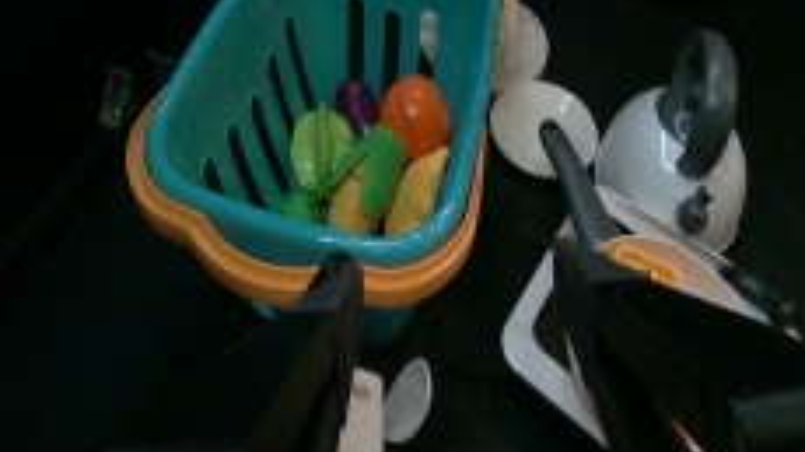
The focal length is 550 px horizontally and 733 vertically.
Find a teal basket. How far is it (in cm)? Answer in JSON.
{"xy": [323, 1], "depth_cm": 42.6}
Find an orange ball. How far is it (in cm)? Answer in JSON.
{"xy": [414, 110], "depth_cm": 40.7}
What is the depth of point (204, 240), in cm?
24.3
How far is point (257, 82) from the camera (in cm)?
36.9
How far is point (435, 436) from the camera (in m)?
0.332
